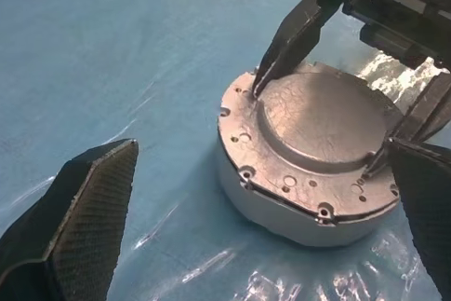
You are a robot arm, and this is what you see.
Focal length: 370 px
Is the round scratched silver metal housing small enough across to fit a 5 cm opening? Answer yes or no.
Answer: no
Camera distance of the round scratched silver metal housing, in cm? A rough figure will do.
Answer: 16 cm
